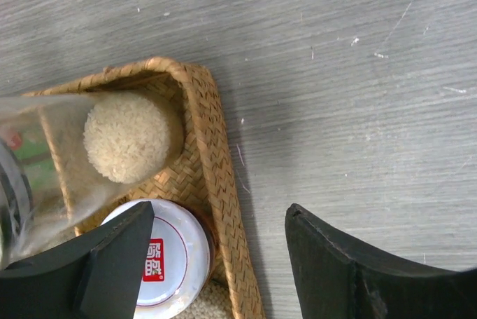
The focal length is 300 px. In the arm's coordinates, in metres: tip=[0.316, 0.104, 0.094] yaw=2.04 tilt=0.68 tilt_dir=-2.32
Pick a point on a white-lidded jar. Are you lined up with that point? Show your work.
White-lidded jar: at (171, 259)
Going straight down, the gripper lands at: (247, 170)
Error right in the picture ≈ -0.026 m
Error up in the picture ≈ -0.032 m
Picture right, in the arm's axes = (cos(yaw), sin(yaw)) = (cos(2.04), sin(2.04)) = (-0.452, 0.892)
Picture up, in the arm's axes = (-sin(yaw), cos(yaw)) = (-0.892, -0.452)
Move = error right · picture right + error up · picture up = -0.026 · (-0.452, 0.892) + (-0.032) · (-0.892, -0.452) = (0.040, -0.009) m
Goal = tip + move = (0.316, 0.104) + (0.040, -0.009) = (0.356, 0.095) m
Length of the move = √(0.040² + (-0.009)²) = 0.041 m
Lined up (within 0.02 m)? 0.041 ≥ 0.02, so no
